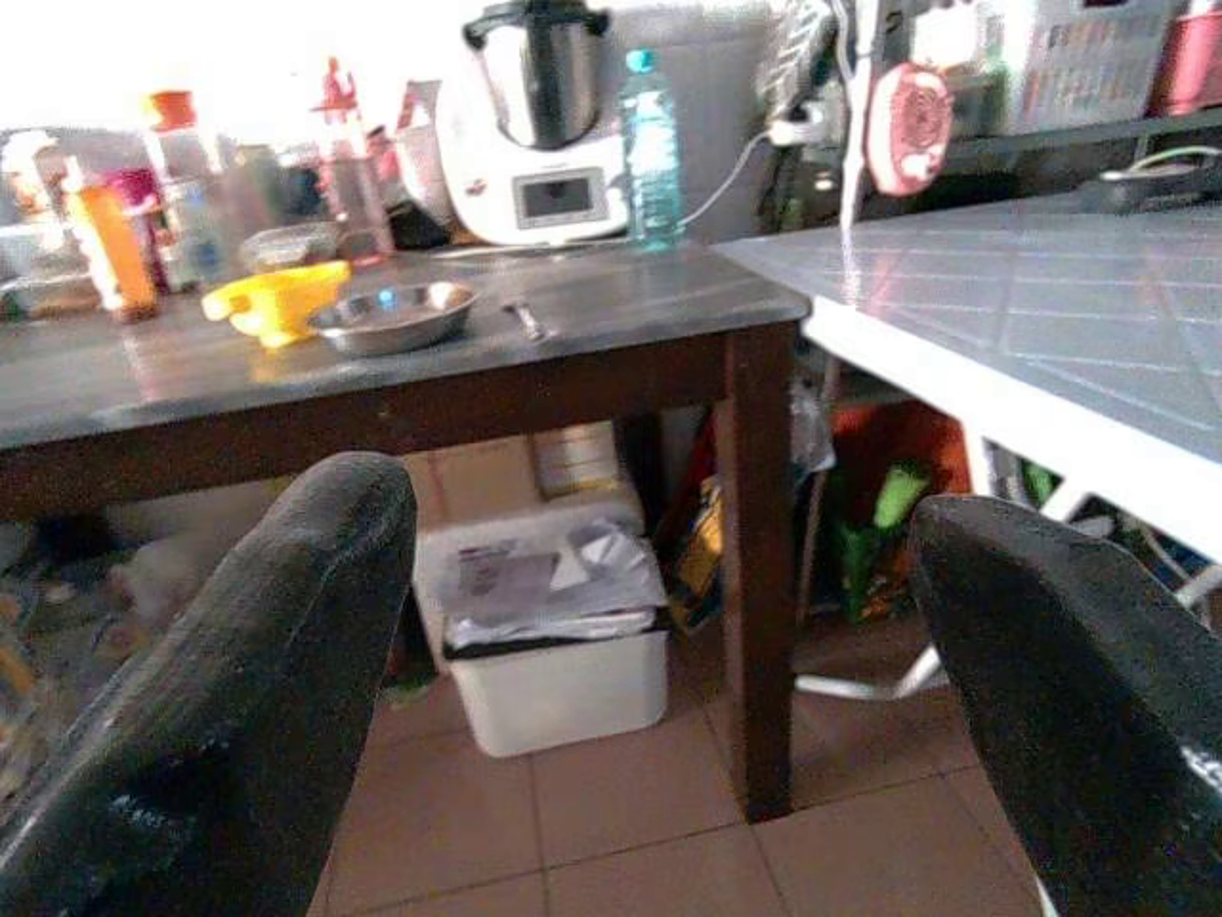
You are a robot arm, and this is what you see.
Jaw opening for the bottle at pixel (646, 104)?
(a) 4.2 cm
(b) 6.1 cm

(b)

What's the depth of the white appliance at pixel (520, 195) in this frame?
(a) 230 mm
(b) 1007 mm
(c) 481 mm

(b)

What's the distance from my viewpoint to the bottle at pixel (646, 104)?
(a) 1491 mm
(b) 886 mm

(b)

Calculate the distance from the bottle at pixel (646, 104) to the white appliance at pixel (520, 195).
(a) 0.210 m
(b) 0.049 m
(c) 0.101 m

(a)

